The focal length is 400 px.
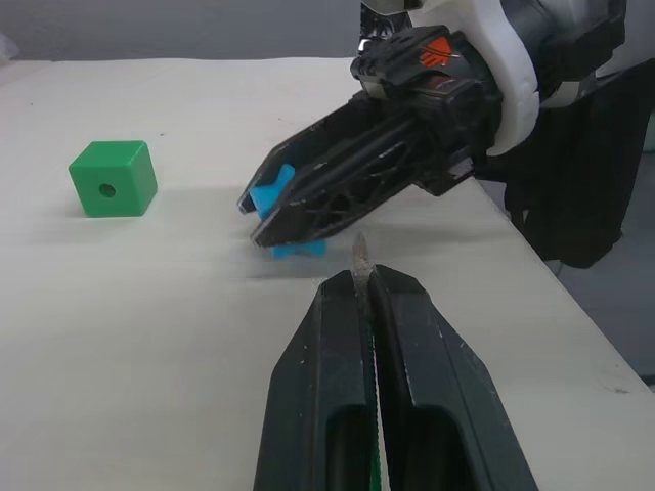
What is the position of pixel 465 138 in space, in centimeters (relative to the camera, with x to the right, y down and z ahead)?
(4.9, -3.7, 14.2)

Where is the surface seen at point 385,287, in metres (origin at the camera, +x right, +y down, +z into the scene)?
(0.012, 0.009, 0.082)

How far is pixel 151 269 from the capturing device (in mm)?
172

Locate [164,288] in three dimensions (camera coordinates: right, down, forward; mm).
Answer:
(-65, 18, 162)

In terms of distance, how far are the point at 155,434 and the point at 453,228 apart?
156mm

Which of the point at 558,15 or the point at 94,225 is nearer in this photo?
the point at 558,15

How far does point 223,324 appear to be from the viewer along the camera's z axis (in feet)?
0.480

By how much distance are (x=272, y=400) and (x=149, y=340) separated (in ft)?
0.313

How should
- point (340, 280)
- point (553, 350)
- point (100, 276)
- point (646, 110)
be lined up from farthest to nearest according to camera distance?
point (646, 110)
point (100, 276)
point (553, 350)
point (340, 280)

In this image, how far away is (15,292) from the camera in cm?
15.9

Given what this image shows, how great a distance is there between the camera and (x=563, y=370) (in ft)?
0.438

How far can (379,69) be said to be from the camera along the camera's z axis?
0.149 metres

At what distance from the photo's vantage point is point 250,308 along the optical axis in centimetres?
15.3

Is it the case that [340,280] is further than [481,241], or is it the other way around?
[481,241]

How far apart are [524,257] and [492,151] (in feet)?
0.178

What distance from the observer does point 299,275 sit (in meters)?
0.169

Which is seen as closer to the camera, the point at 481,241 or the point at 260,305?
the point at 260,305

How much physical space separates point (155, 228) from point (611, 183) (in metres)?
0.982

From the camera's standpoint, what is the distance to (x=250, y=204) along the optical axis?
18.7 cm

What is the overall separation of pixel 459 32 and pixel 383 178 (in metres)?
0.059

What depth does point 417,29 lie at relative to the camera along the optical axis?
15.6 centimetres

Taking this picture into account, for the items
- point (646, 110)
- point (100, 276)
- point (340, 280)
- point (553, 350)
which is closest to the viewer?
point (340, 280)

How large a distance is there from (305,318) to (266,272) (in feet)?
0.307
